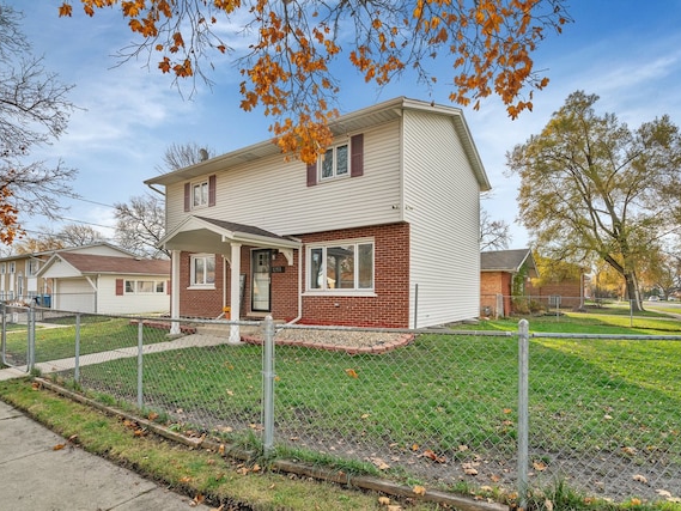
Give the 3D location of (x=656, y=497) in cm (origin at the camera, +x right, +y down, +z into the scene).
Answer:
(234, 179, 273)

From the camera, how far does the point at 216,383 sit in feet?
19.8

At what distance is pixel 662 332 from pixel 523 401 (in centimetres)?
1503

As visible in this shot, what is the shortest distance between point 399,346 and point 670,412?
4.99 metres

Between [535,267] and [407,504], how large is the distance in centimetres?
2706

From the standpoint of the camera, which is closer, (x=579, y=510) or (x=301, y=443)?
(x=579, y=510)

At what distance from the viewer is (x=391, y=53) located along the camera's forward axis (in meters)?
5.48

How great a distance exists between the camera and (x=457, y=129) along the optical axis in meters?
13.3

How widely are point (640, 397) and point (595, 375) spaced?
1.22 meters

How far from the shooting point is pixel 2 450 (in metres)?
3.97

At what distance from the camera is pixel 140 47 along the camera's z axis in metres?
4.64

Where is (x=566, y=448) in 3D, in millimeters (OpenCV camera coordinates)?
(2176, 1852, 3558)

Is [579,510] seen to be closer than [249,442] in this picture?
Yes

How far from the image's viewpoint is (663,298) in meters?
63.6

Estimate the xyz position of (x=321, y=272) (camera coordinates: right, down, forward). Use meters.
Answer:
(-0.56, 0.50, 11.28)

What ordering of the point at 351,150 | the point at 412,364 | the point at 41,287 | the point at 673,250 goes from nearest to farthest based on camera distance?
the point at 412,364 → the point at 351,150 → the point at 673,250 → the point at 41,287

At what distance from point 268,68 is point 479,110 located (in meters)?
3.10

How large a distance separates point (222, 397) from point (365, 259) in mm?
5994

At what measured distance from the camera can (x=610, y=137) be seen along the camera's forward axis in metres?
22.9

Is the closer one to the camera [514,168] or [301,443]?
[301,443]

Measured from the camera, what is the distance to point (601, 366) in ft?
22.4

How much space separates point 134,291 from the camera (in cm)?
2504

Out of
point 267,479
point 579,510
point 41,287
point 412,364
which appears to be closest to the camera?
point 579,510
